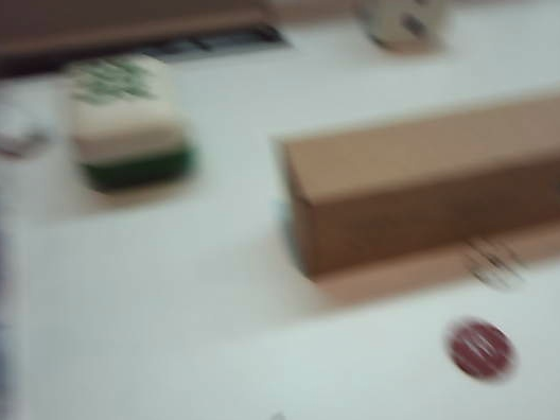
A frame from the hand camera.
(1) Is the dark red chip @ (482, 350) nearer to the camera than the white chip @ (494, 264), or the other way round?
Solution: dark red chip
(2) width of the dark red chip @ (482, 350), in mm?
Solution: 40
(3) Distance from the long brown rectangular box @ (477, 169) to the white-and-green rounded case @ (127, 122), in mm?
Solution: 245
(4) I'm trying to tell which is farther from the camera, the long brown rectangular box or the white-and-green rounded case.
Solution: white-and-green rounded case
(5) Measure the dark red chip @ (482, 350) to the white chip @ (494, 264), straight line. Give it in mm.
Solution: 71
